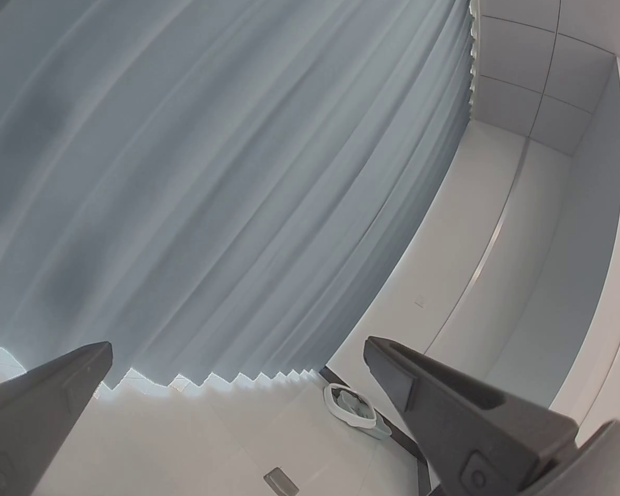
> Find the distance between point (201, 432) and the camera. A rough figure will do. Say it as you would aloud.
Seventy-four centimetres.
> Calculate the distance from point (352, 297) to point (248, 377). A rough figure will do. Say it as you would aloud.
Seventy-two centimetres.
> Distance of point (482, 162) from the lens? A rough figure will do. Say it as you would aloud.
Two hundred two centimetres.
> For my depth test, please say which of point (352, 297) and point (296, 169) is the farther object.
Point (352, 297).
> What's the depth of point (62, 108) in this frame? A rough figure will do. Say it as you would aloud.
Twenty-three centimetres.
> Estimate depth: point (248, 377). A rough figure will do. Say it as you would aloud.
One hundred twenty-nine centimetres.
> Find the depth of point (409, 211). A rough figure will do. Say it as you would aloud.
One hundred sixty-six centimetres.
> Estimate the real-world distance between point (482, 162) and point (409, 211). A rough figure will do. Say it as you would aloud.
Ninety-seven centimetres.
